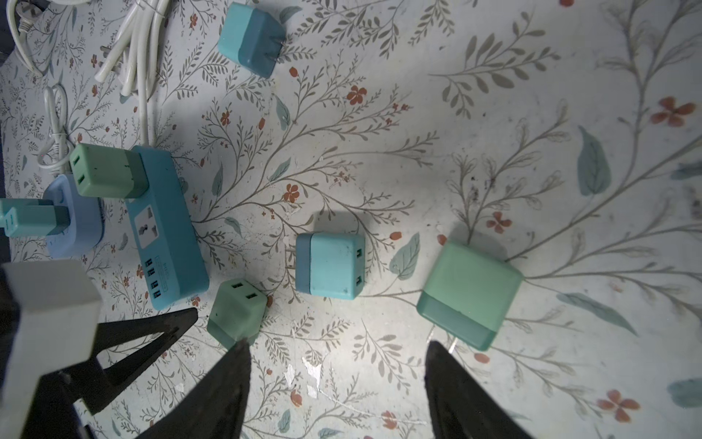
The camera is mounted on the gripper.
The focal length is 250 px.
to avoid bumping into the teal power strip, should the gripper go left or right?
Right.
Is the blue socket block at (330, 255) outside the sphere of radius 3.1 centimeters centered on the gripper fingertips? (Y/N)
Y.
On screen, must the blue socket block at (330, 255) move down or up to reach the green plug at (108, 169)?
Up.
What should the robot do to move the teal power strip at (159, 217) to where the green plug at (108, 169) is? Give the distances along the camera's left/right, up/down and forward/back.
Left: 3.2 centimeters / up: 4.0 centimeters / back: 2.0 centimeters.
